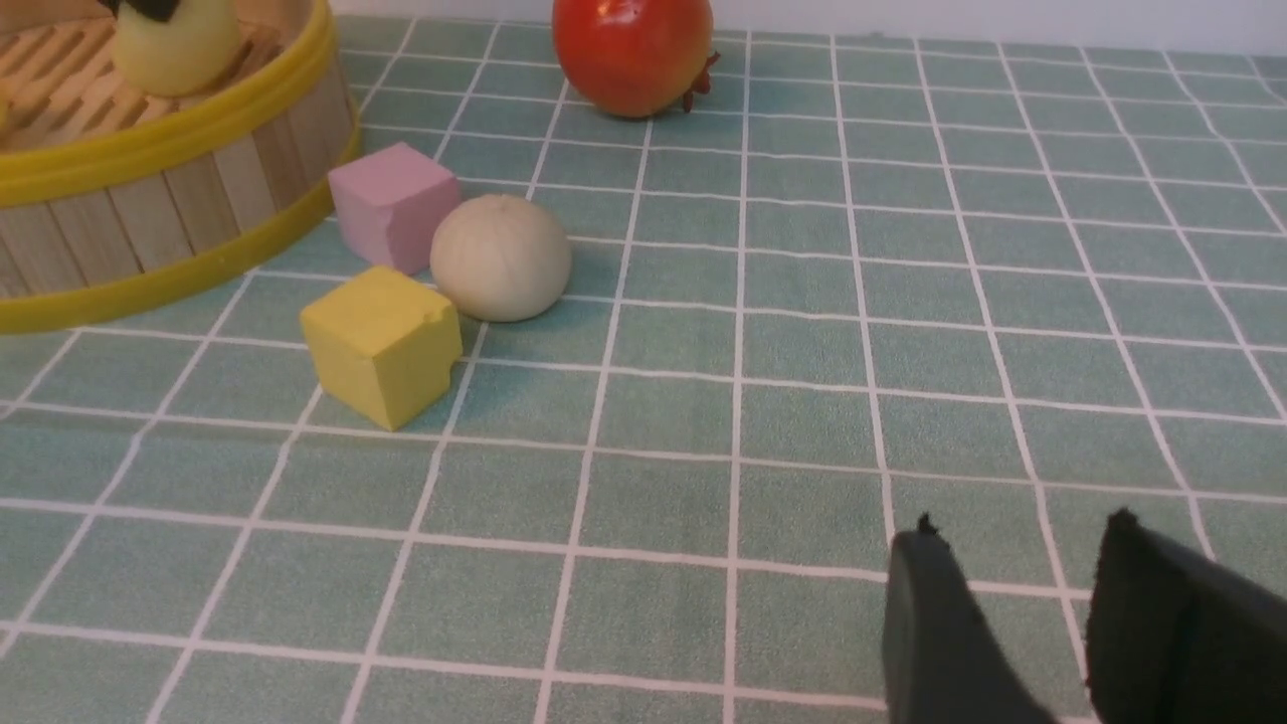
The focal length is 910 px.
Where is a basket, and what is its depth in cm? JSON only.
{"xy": [163, 189], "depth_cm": 33.0}
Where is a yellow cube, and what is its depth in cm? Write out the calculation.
Pixel: (382, 325)
Edge pixels: (349, 281), (425, 408)
Apparent span = √((425 − 349)² + (408 − 281)²) = 148 px
True span ≈ 4.9 cm
Distance = focal length × true span / apparent span = 910 × 4.9 / 148 = 30.1 cm
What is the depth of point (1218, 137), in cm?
46.9
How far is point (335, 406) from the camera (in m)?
0.316
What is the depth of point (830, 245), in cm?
39.4
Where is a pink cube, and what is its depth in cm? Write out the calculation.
Pixel: (395, 192)
Edge pixels: (359, 256), (414, 150)
Apparent span = √((414 − 359)² + (256 − 150)²) = 119 px
True span ≈ 4.9 cm
Distance = focal length × true span / apparent span = 910 × 4.9 / 119 = 37.5 cm
